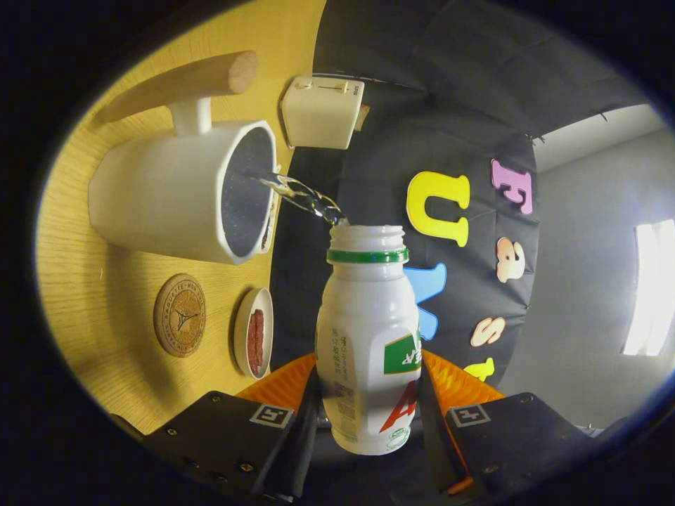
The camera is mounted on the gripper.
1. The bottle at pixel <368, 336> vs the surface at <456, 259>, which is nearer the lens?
That would be the bottle at pixel <368, 336>.
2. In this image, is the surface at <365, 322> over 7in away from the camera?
No
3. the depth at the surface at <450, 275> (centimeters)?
Roughly 74.8cm.
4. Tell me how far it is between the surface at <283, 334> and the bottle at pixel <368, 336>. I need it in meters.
roughly 0.722m
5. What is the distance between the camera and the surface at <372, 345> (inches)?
Somewhere near 3.4in.
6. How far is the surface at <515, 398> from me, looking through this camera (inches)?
The camera is 2.0in from the surface at <515, 398>.
